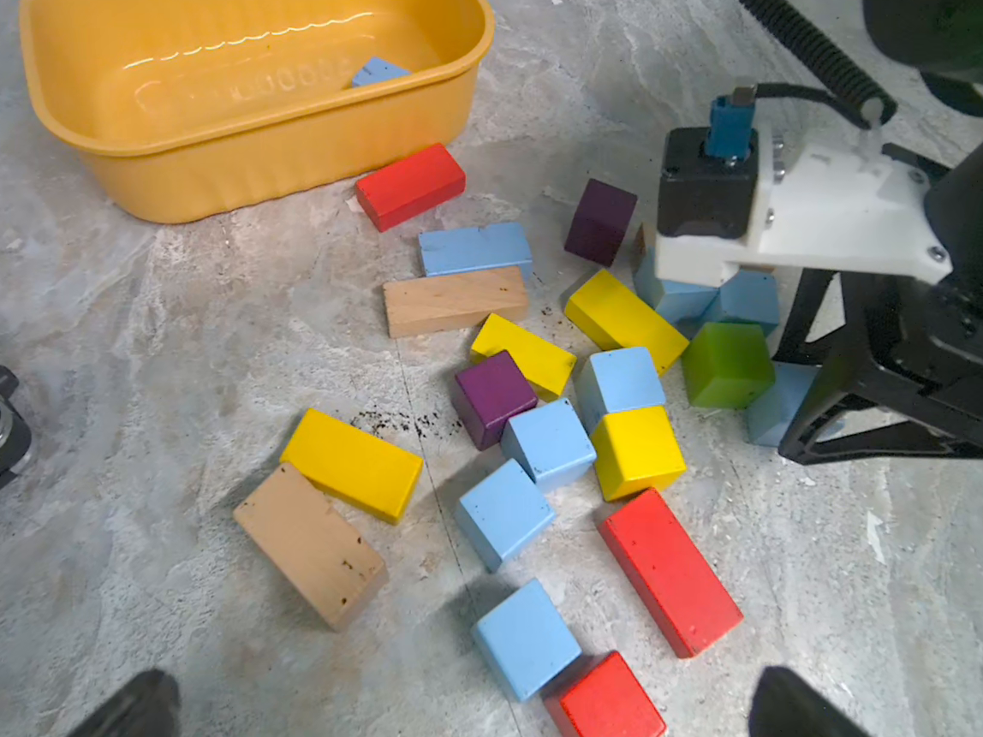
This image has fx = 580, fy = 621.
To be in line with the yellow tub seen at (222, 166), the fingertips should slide 12.5 cm to the left.
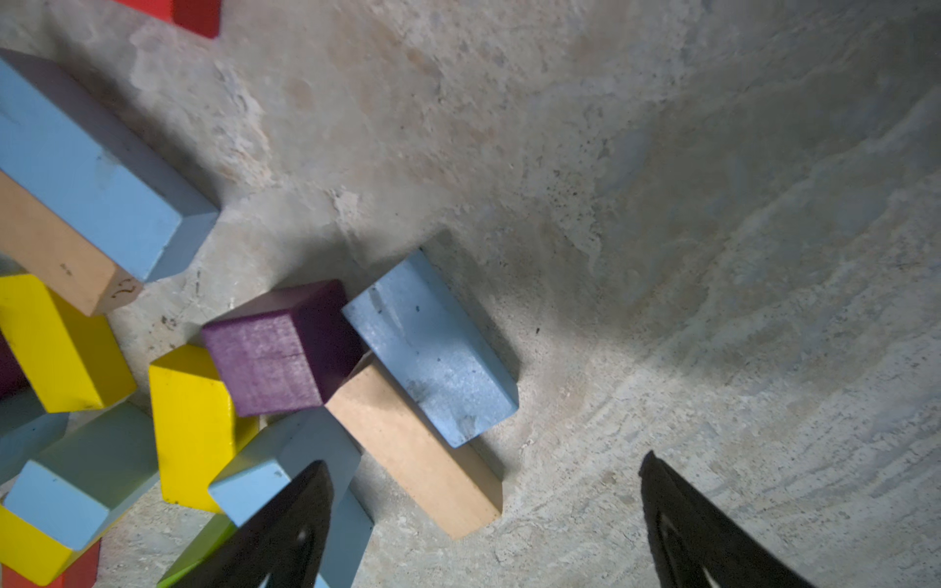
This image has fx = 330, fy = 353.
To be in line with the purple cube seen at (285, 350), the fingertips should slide 5.5 cm to the left.
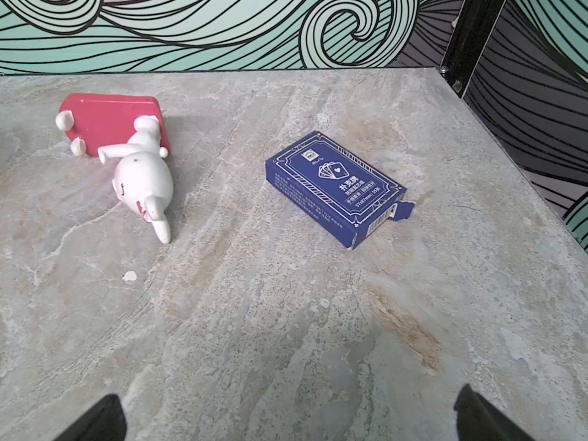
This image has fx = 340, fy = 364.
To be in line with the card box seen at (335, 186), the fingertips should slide 3.8 cm to the right.
